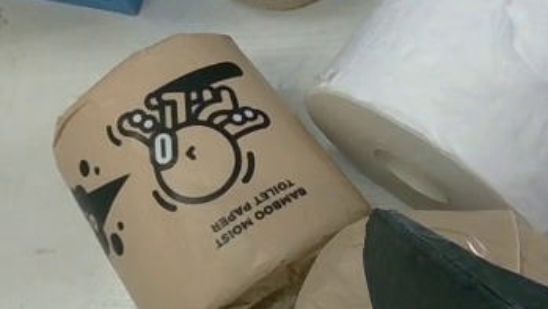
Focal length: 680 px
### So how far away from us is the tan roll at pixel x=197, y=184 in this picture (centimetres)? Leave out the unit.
26

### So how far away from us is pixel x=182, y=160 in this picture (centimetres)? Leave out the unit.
27

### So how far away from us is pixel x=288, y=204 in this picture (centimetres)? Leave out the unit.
26

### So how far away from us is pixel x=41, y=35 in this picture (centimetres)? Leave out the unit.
42

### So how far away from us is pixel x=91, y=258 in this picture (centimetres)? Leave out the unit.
37

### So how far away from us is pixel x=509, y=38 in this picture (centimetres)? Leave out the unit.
25

